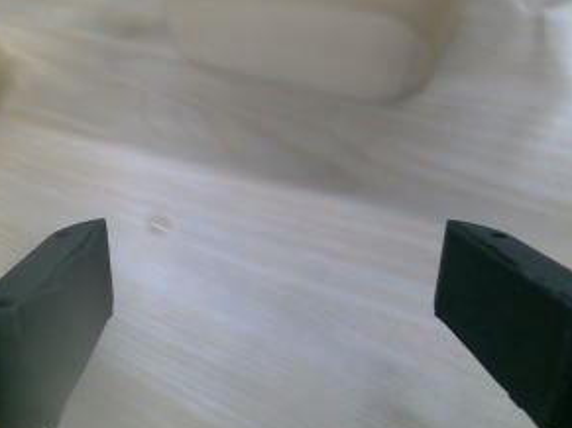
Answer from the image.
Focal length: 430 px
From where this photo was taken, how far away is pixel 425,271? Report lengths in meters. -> 0.160
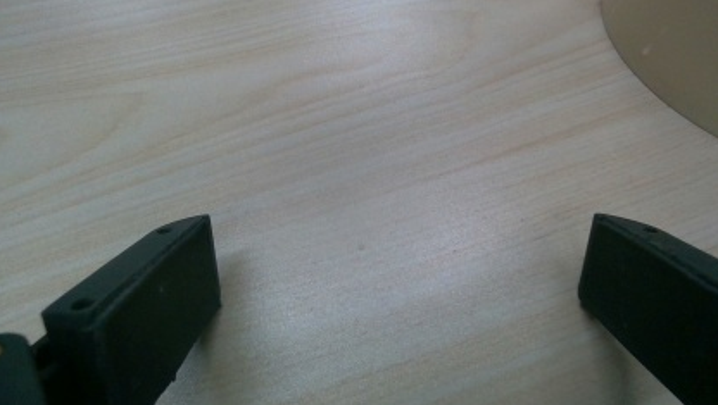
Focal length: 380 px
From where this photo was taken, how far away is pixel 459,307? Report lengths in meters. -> 0.119
